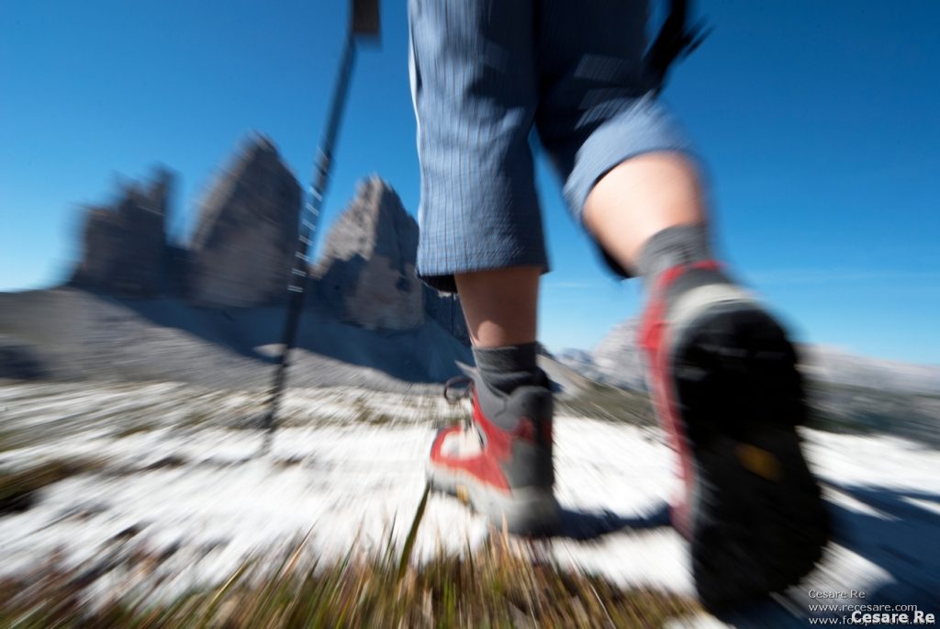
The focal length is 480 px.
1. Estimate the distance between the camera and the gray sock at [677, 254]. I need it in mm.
approximately 435 mm
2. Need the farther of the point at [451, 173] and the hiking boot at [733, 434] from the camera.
the point at [451, 173]
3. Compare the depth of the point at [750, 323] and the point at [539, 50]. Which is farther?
the point at [539, 50]
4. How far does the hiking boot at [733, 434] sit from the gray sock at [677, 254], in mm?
approximately 161 mm
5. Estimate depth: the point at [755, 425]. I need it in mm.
approximately 388 mm
